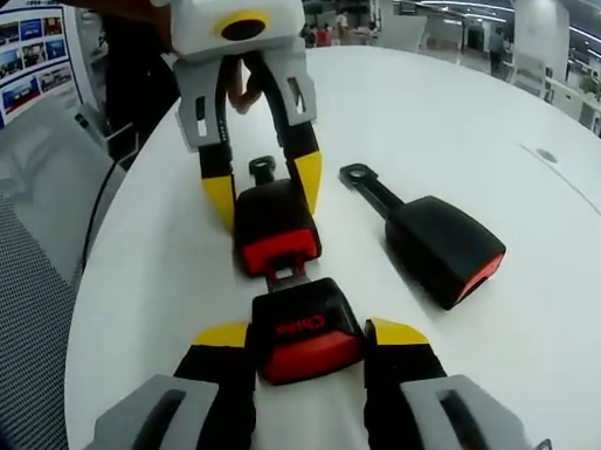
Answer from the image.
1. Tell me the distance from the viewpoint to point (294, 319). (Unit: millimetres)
108 mm
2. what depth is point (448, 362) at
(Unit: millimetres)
102 mm
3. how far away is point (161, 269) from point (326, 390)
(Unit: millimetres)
148 mm
